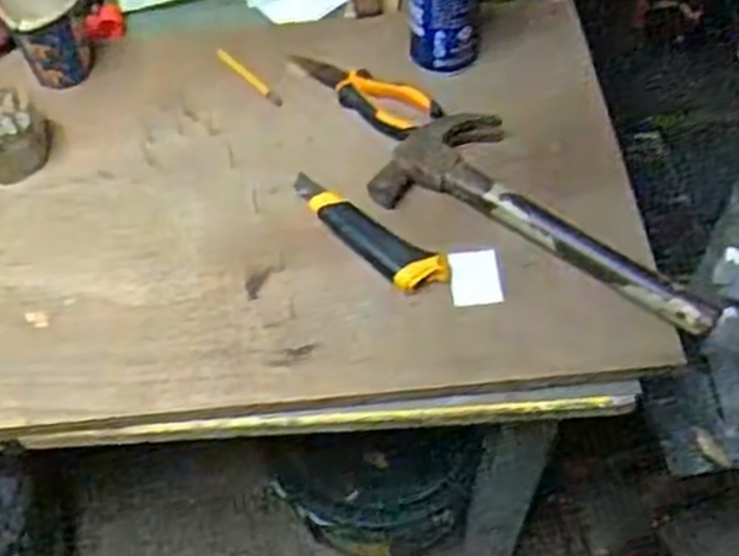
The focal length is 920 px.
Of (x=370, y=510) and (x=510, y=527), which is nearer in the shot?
(x=510, y=527)

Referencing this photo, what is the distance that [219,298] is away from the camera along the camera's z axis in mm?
748

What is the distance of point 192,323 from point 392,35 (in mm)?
360

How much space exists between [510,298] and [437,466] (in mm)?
512

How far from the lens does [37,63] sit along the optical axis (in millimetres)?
866

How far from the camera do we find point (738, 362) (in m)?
0.82

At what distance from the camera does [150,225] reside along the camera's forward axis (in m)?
0.79

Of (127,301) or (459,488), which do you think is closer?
(127,301)

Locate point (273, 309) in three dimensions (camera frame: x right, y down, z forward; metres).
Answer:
(-0.077, 0.026, 0.738)

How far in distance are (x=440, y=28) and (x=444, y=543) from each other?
69.9 centimetres

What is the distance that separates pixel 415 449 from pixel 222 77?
0.57 m

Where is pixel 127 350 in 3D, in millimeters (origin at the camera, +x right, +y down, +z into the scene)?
(-193, 58, 730)

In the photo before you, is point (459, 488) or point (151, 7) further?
point (459, 488)

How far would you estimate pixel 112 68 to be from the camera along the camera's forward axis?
892mm

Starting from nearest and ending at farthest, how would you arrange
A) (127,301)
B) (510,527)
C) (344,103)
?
(127,301) → (344,103) → (510,527)

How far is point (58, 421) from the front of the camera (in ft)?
2.33

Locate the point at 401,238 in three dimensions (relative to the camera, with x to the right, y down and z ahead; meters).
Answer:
(0.026, -0.033, 0.766)

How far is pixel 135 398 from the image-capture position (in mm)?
718

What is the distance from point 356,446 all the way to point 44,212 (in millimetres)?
630

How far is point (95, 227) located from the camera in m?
0.79

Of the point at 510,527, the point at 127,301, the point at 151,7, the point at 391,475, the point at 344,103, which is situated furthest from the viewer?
the point at 391,475

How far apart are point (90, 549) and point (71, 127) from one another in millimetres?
745

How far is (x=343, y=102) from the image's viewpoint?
0.84 meters
